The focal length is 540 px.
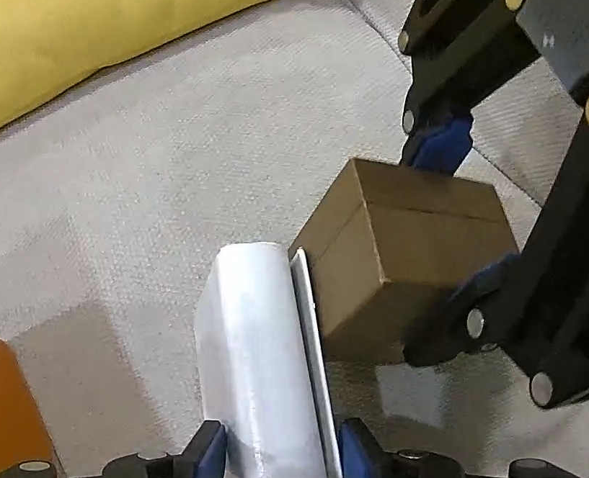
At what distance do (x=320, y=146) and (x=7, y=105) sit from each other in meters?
0.160

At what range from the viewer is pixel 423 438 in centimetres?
19.1

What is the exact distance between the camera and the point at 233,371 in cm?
14.0

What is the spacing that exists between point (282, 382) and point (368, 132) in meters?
0.147

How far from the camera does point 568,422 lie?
0.189 m

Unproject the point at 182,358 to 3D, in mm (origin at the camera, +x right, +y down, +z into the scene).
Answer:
(-43, 46, 201)

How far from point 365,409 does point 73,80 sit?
0.214m

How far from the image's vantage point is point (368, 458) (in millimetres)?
107

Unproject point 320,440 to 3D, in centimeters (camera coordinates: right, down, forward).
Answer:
(0.7, 5.2, 13.3)

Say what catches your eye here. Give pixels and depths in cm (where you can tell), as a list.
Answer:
- white rolled booklet (267, 401): 13.4 cm
- box (404, 257)

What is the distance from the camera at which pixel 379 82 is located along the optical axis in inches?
10.44

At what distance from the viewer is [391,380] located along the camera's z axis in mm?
200

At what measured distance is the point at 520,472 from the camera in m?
0.087

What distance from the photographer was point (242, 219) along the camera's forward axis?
0.749ft

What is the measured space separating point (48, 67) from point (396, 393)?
225 mm
